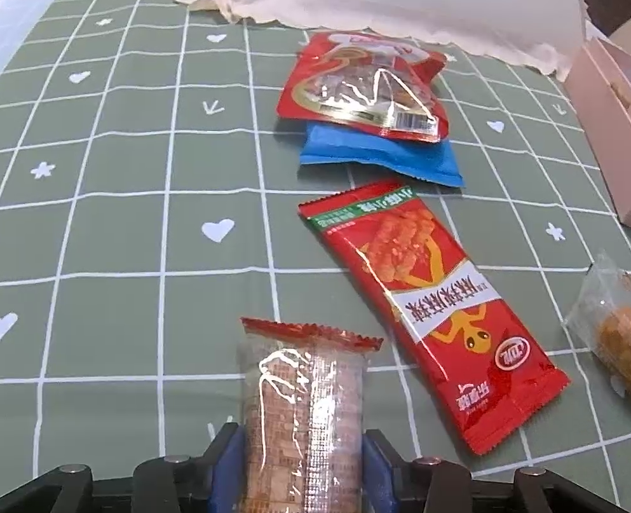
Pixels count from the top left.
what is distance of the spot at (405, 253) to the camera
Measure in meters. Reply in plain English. The spot at (405, 253) sits 0.218 m from the camera.
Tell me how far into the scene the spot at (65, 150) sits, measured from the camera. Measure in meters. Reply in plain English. In camera coordinates, the spot at (65, 150) has a depth of 0.239 m.
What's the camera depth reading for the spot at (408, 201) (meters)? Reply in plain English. The spot at (408, 201) is at a depth of 0.244 m.
